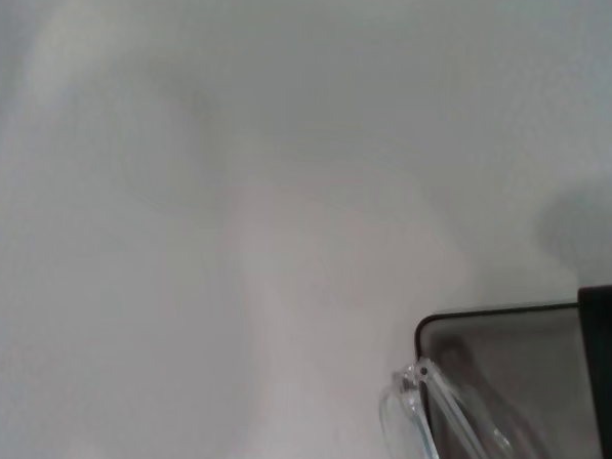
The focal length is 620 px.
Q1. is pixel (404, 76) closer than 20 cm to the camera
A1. no

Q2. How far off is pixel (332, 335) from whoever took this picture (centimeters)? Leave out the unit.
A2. 25.2

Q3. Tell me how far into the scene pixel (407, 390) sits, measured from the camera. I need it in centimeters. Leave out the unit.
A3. 24.4

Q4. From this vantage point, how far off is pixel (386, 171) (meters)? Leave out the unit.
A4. 0.265

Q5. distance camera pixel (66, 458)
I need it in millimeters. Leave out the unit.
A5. 250

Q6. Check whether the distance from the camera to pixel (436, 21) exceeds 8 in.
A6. yes

